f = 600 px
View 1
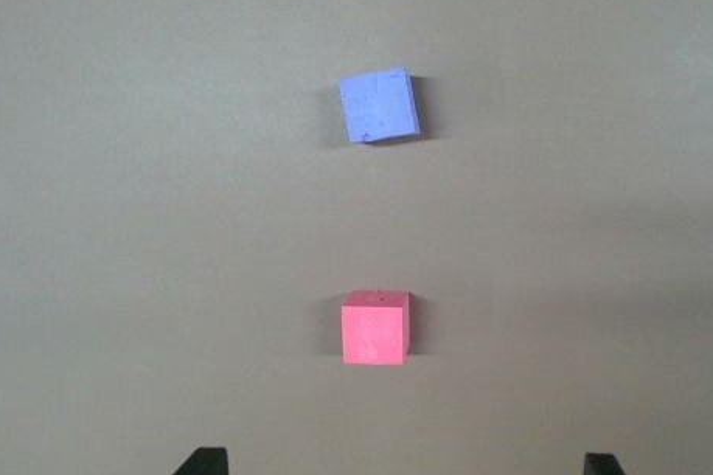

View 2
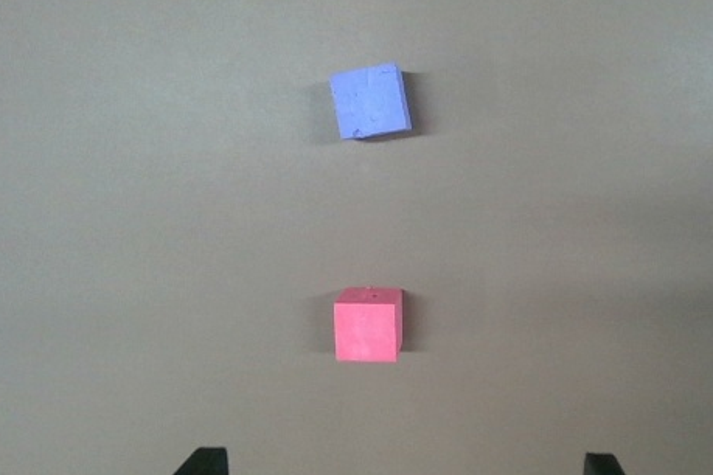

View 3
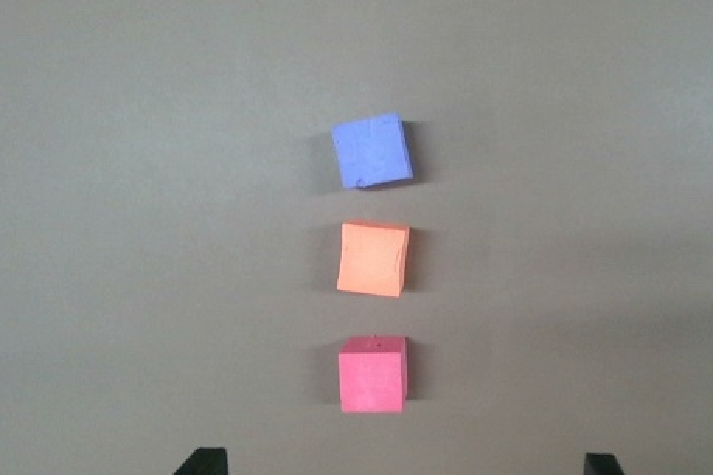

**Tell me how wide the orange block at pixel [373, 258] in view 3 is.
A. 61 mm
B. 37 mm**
A.

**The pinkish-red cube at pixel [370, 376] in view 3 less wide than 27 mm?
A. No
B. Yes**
A.

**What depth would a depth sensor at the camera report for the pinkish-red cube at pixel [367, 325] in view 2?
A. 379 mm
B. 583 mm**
B.

